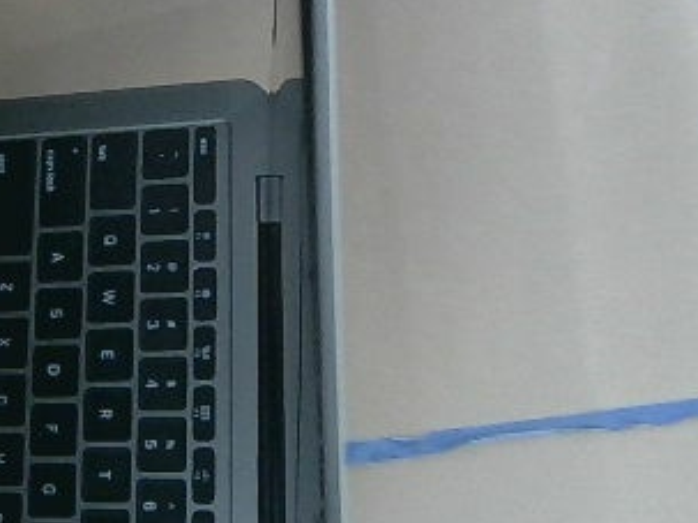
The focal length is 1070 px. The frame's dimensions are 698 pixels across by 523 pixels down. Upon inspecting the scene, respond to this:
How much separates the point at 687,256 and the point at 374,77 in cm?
15.4

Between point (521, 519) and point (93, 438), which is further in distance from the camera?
point (521, 519)

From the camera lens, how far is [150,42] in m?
0.427

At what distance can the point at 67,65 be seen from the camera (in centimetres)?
41.9

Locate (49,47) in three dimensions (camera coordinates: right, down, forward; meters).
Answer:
(-0.120, -0.086, 0.418)

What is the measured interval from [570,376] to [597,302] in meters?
0.033

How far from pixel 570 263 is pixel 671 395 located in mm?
68

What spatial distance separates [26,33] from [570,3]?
23.1cm

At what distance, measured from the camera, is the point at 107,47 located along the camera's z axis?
423 mm

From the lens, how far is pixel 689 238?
471 millimetres

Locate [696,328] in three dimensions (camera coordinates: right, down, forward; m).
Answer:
(0.146, 0.028, 0.467)

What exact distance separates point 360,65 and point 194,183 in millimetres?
124

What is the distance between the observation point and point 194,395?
1.111ft

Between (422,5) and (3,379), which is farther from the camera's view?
(422,5)

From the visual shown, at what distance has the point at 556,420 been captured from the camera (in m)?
0.447

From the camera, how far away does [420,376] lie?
0.438 meters

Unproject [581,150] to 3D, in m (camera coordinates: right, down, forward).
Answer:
(0.098, -0.047, 0.464)

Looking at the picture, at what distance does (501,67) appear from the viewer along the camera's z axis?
0.460 m

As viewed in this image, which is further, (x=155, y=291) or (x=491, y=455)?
(x=491, y=455)

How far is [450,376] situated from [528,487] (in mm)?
54

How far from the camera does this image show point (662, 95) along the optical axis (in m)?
0.475
